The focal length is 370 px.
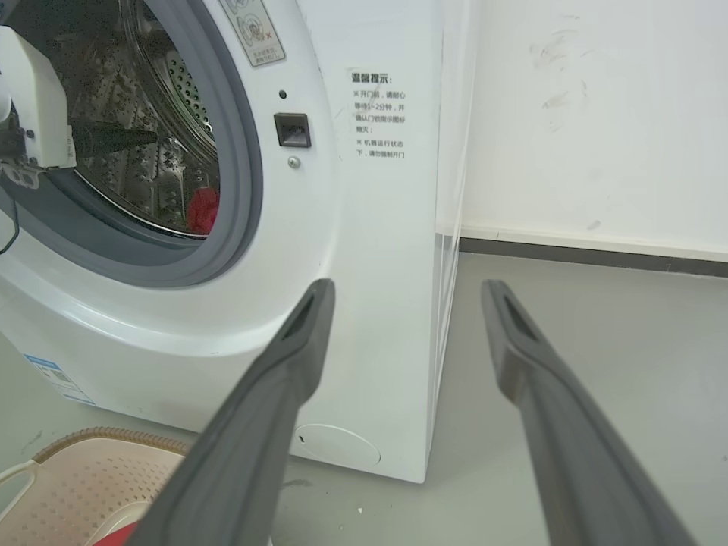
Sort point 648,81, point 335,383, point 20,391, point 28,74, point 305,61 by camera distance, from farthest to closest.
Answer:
point 20,391 → point 648,81 → point 335,383 → point 28,74 → point 305,61

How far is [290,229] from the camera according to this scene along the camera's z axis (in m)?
0.31

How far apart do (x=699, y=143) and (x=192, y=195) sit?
0.94 meters

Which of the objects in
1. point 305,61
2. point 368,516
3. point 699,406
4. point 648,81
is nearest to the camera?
point 305,61

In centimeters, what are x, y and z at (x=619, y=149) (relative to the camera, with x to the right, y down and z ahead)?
(51.0, -24.9, 69.1)

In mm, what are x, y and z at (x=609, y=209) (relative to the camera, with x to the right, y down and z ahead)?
(535, -140, 764)

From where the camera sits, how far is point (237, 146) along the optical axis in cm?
27.1

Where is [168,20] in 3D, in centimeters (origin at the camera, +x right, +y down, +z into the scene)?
(-11.9, -15.4, 23.2)

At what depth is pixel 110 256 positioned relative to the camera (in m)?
0.41

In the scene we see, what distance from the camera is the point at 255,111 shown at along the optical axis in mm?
255

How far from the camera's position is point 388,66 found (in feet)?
0.64

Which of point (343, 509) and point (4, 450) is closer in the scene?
point (343, 509)

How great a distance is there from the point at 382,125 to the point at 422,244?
0.08 meters

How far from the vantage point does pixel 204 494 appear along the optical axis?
0.194ft

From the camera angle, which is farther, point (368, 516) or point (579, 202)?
point (579, 202)

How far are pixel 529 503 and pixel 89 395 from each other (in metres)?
0.67

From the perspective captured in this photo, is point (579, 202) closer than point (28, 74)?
No

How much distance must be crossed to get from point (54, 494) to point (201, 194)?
44.4 cm

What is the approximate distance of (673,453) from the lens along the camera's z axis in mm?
499

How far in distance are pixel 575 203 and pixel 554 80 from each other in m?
0.27

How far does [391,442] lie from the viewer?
44.2 centimetres

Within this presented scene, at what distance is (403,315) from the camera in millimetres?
304

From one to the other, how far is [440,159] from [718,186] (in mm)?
809
